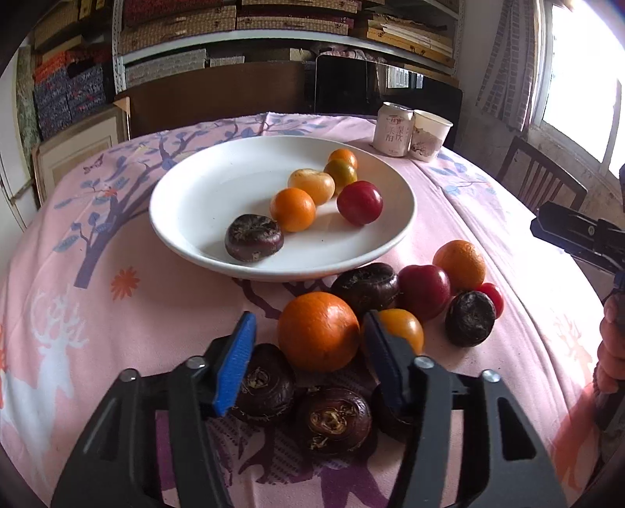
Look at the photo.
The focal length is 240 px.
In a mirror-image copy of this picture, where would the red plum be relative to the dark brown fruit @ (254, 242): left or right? left
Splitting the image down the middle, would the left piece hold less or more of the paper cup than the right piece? less
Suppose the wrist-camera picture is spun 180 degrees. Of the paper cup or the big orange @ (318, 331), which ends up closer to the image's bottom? the paper cup
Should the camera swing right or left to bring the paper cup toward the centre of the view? right
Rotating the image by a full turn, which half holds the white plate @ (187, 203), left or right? left
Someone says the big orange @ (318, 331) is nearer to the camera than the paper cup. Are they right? yes
